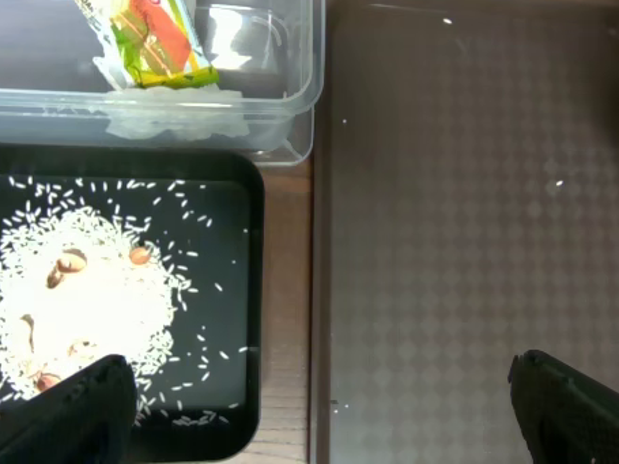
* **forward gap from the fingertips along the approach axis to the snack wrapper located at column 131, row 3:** 21 cm
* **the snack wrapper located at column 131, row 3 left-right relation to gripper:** left
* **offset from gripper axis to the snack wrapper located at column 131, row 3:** 11 cm left, then 7 cm up
